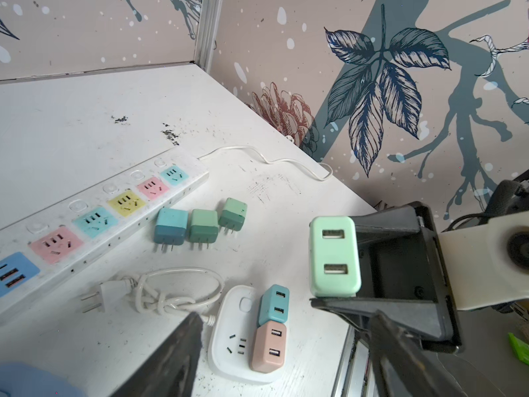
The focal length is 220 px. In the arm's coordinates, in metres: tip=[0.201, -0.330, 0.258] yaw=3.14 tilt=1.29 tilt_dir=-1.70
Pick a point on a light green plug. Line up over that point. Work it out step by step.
Light green plug: pixel (203, 224)
Spot straight below the gripper: (194, 396)
Offset right in the picture ≈ -0.041 m (measured parallel to the ground, though from here the point appears right of the landing spot)
Offset up in the picture ≈ 0.191 m
Picture right, in the arm's axes = (cos(yaw), sin(yaw)) = (cos(3.14), sin(3.14)) = (-1.000, 0.002)
Picture up, in the arm's axes = (-sin(yaw), cos(yaw)) = (-0.002, -1.000)
Move = offset right · picture right + offset up · picture up = -0.041 · (-1.000, 0.002) + 0.191 · (-0.002, -1.000) = (0.041, -0.191) m
New position = tip + move = (0.201, -0.330) + (0.041, -0.191) = (0.242, -0.521) m
Distance to move = √(0.041² + (-0.191)²) = 0.195 m
Lined up already (within 0.02 m)? 0.195 ≥ 0.02, so no
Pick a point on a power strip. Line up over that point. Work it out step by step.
Power strip: pixel (29, 257)
Spot straight below the gripper: (194, 396)
Offset right in the picture ≈ -0.202 m
Offset up in the picture ≈ 0.098 m
Picture right, in the arm's axes = (cos(yaw), sin(yaw)) = (cos(3.14), sin(3.14)) = (-1.000, 0.002)
Picture up, in the arm's axes = (-sin(yaw), cos(yaw)) = (-0.002, -1.000)
Move = offset right · picture right + offset up · picture up = -0.202 · (-1.000, 0.002) + 0.098 · (-0.002, -1.000) = (0.202, -0.098) m
New position = tip + move = (0.201, -0.330) + (0.202, -0.098) = (0.403, -0.428) m
Distance to move = √(0.202² + (-0.098)²) = 0.225 m
Lined up already (within 0.02 m)? 0.225 ≥ 0.02, so no
